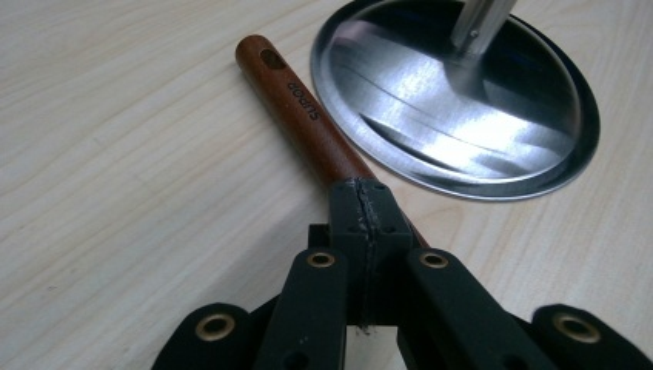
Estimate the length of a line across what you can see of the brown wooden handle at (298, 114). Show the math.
Physical size ≈ 1.7 cm
Opposite edges: (283, 127), (316, 101)
Size in pixels = √((316 − 283)² + (127 − 101)²) = 42 px
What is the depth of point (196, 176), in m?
0.13
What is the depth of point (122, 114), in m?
0.14
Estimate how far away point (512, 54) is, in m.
0.18
